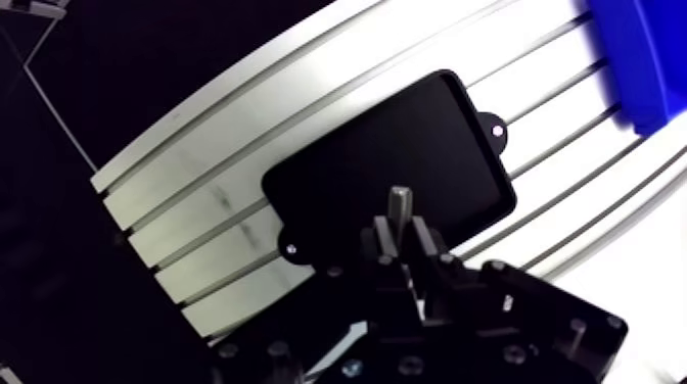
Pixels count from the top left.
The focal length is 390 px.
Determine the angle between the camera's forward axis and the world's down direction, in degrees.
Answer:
13
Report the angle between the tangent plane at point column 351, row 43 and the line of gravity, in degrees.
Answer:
90
